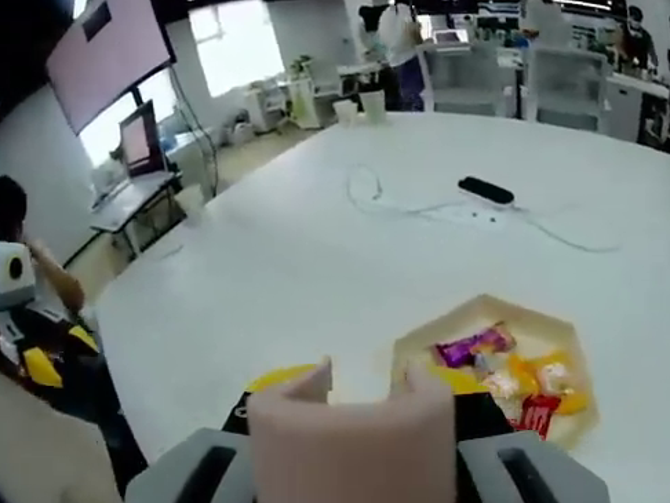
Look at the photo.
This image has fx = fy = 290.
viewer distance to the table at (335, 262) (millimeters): 450
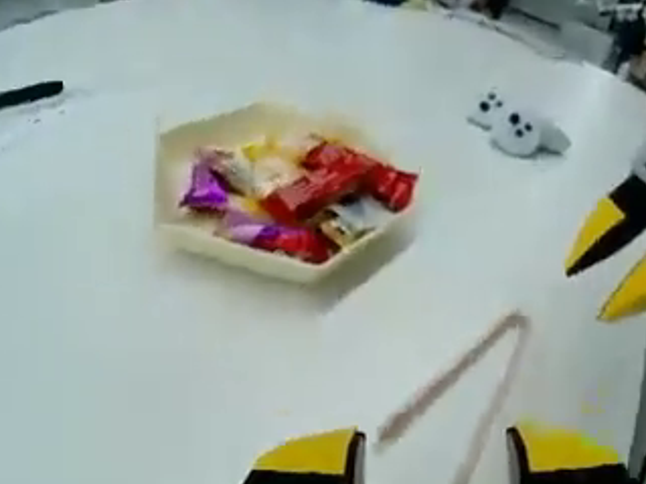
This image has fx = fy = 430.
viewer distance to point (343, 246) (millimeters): 290
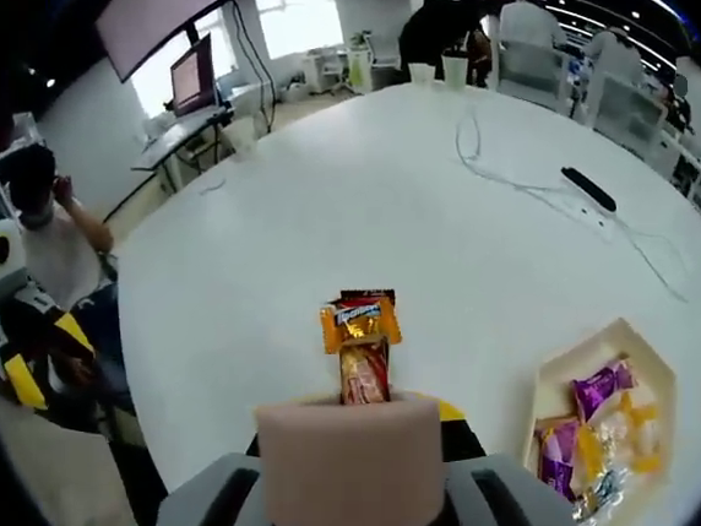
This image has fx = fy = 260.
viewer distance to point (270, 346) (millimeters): 222
